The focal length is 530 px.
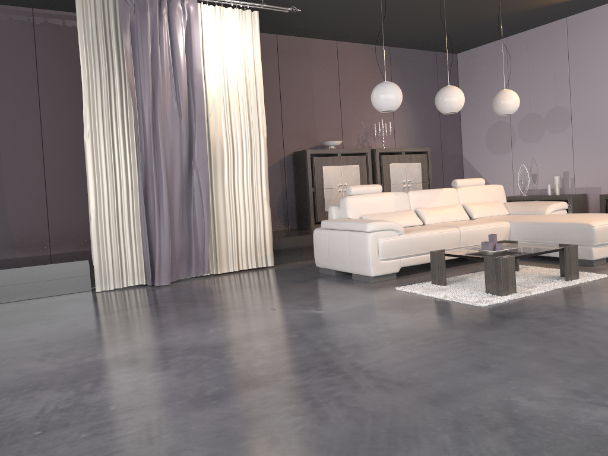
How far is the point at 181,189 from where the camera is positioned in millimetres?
5233

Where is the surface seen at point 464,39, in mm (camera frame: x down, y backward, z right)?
(-2502, -8097, 2473)

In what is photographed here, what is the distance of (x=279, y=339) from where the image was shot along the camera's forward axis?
119 inches

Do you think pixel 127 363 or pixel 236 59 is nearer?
pixel 127 363

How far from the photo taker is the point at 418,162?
799 cm

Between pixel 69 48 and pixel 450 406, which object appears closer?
pixel 450 406

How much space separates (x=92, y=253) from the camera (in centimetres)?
494

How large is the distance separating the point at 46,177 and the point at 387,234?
12.4 ft

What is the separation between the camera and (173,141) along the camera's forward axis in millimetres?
5172

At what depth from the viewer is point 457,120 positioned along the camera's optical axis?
29.5ft

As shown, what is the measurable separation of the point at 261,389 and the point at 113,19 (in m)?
4.12

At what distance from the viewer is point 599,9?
22.6 feet

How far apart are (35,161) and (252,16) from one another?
9.33 feet

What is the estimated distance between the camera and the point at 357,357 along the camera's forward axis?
2622 mm

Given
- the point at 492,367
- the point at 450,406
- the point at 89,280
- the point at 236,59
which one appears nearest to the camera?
the point at 450,406

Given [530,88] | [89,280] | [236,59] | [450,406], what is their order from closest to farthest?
[450,406] → [89,280] → [236,59] → [530,88]

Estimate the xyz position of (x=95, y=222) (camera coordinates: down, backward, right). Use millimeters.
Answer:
(191, -4942, -1961)

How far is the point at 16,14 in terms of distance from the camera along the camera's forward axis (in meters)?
5.65

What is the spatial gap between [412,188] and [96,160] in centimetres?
466

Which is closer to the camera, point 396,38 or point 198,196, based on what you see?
point 198,196

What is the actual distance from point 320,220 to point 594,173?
3744 mm

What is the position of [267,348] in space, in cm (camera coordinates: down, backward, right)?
(80, -285, -20)

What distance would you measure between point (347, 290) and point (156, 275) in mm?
1902
